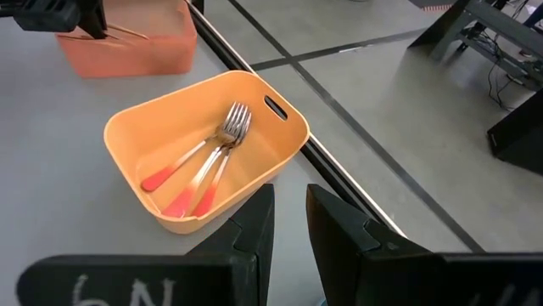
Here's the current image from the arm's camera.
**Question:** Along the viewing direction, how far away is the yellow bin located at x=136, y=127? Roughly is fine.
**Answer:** Roughly 31cm.

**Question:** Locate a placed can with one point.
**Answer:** Not in this picture.

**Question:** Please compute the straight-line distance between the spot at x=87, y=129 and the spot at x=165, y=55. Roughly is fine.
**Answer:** Roughly 16cm.

